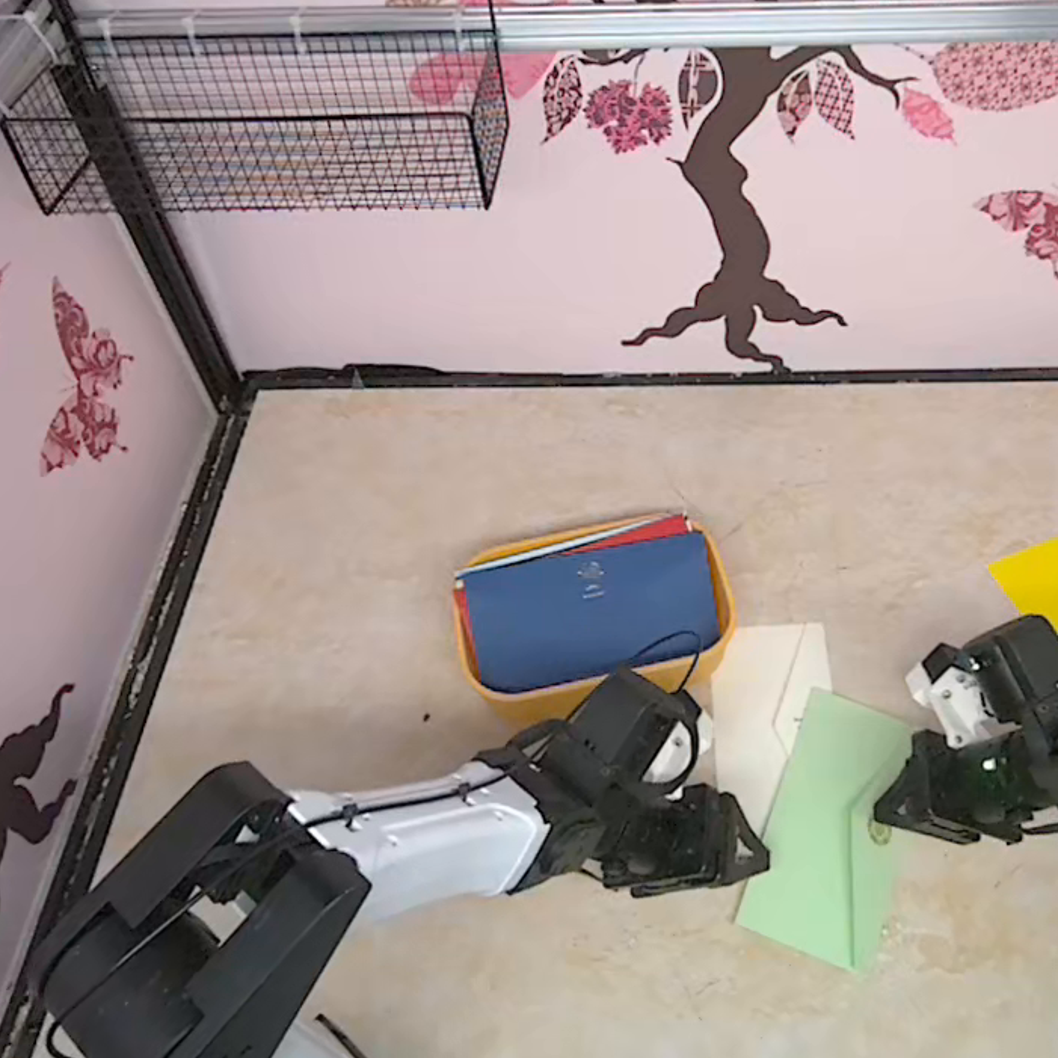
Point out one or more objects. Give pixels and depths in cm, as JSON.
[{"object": "black wire basket", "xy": [92, 135], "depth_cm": 100.0}]
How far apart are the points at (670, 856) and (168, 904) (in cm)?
37.5
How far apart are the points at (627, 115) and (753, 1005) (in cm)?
79.0
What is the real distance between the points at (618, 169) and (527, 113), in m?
0.103
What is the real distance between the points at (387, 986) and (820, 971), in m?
0.330
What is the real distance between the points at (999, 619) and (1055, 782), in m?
0.366
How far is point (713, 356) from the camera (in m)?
1.267
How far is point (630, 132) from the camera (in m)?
1.071
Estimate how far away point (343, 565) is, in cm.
107.4
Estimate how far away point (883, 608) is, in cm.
104.0
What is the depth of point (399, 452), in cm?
117.9
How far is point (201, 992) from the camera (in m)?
0.443
